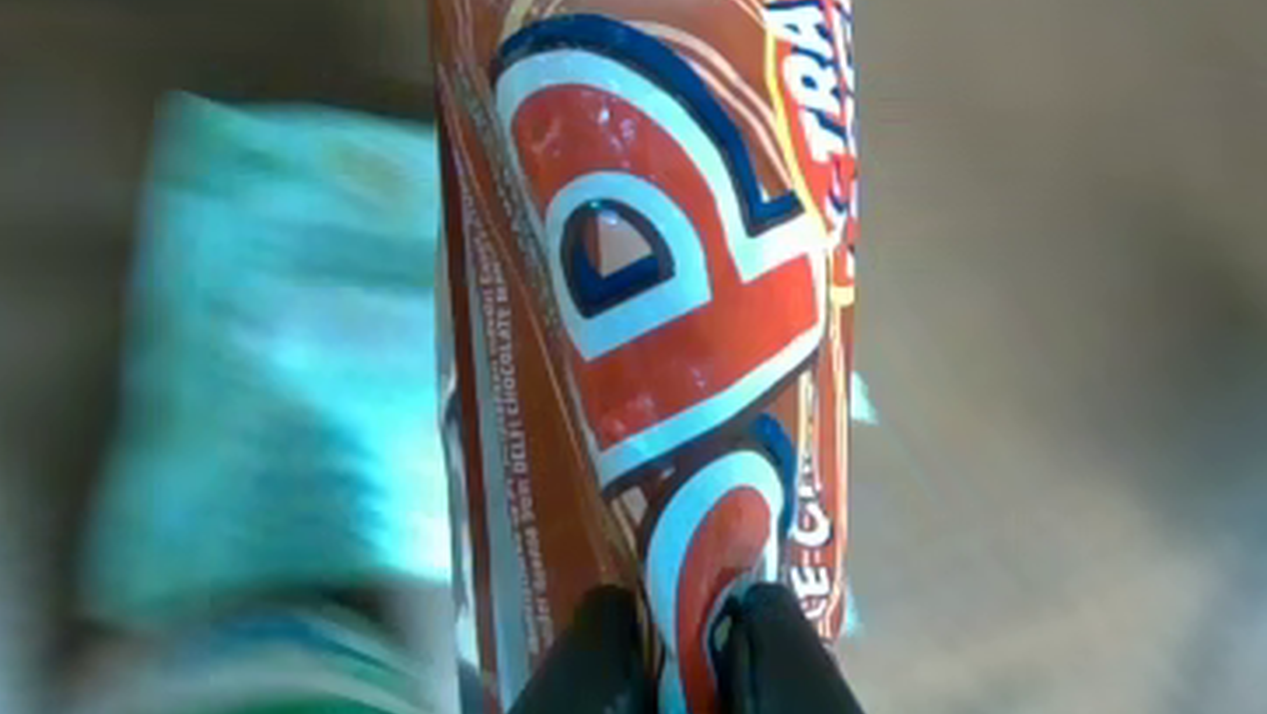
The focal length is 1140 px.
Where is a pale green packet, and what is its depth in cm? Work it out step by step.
Position in the image: (274, 491)
Opposite edges: (267, 110), (267, 593)
Apparent size = 593 − 110 = 483 px
Real size ≈ 8.1 cm
Distance = focal length × real size ÷ apparent size = 1140 × 8.1 ÷ 483 = 19.1 cm
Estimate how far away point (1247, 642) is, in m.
0.278
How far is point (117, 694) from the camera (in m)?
0.184
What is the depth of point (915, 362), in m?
0.244
